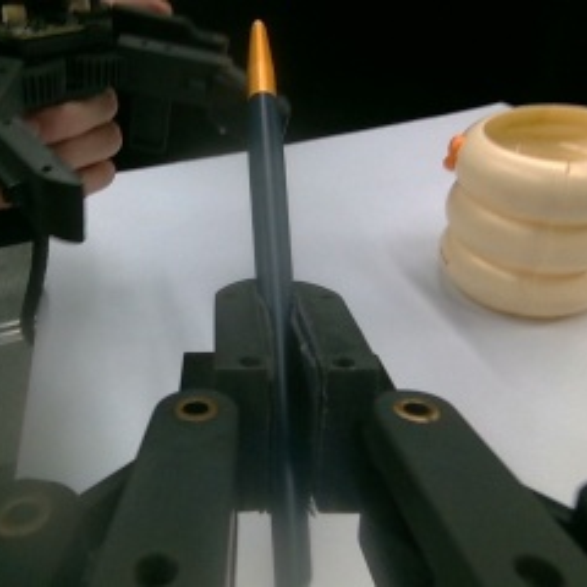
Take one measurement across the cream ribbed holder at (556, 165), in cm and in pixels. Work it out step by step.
Physical span ~ 12.9 cm
Edges: (545, 317), (559, 102)
Span in pixels = sqrt((559 - 545)**2 + (317 - 102)**2) = 215 px
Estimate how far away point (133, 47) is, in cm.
21.1
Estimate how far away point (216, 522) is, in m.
0.053
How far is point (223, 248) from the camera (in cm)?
41.7
